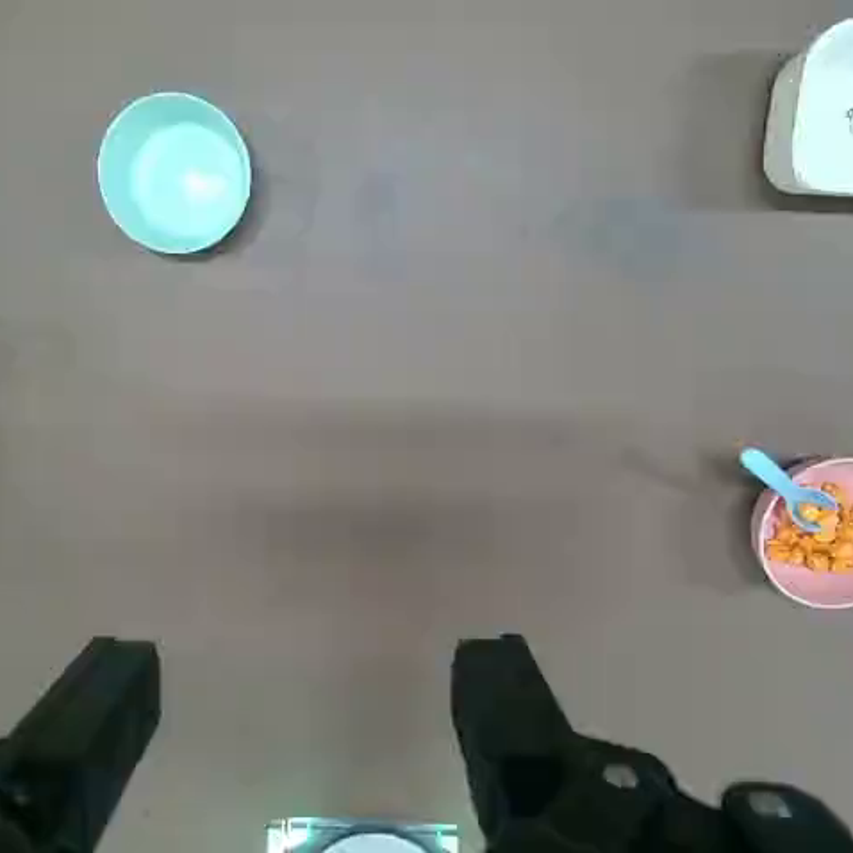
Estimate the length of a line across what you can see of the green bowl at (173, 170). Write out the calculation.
Actual size ≈ 12.2 cm
Edge pixels: (174, 93), (174, 254)
Apparent size = 254 − 93 = 161 px
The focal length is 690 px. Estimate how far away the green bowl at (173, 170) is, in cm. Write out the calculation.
Distance from the camera = focal length × actual size / apparent size = 690 × 12.2 / 161 = 52.3 cm
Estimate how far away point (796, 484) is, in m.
0.568
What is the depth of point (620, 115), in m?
0.562
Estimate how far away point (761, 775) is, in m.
0.695
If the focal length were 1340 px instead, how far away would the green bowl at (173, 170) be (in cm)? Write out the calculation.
Distance from the camera = focal length × actual size / apparent size = 1340 × 12.2 / 161 = 101.5 cm
